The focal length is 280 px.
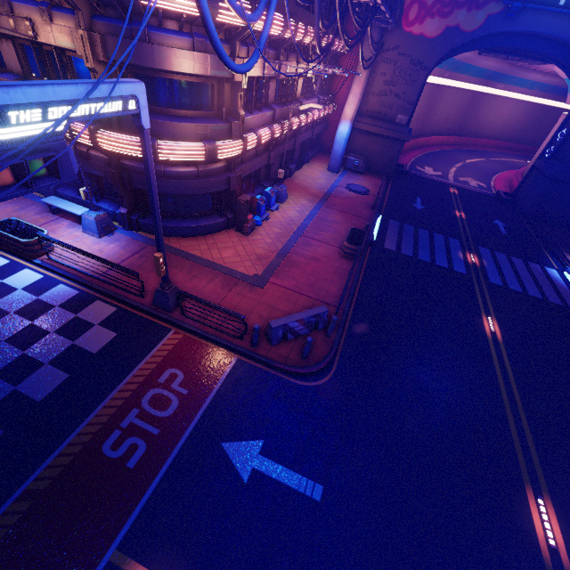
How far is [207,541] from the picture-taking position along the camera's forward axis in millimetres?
6336

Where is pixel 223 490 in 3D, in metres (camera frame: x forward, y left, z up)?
(7.10, 1.54, -5.11)

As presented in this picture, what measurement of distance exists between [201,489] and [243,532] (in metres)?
1.36

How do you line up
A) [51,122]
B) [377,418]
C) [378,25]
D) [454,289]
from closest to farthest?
[51,122]
[377,418]
[454,289]
[378,25]

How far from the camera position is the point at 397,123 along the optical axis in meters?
26.2

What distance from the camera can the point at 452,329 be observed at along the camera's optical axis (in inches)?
513

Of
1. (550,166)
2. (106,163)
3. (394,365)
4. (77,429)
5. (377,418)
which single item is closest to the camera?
(77,429)

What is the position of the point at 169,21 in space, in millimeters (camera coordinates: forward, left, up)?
(9867, 3993, 9112)

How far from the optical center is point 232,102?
41.8 feet

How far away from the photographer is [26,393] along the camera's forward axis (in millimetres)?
8086

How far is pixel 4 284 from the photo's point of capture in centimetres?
1090

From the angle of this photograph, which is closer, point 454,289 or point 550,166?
point 454,289

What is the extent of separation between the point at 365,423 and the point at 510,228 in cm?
2368

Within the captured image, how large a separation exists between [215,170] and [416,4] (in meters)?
21.9

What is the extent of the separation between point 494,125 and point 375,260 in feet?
176

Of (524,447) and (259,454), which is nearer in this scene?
(259,454)

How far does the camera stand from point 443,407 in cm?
985

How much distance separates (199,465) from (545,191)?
32.9 m

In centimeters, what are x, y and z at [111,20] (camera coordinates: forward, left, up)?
(960, 584, 893)

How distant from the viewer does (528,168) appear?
3156 cm

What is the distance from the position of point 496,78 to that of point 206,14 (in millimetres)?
57360

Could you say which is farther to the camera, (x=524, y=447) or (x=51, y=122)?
(x=524, y=447)

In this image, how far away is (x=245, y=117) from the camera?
46.5 feet
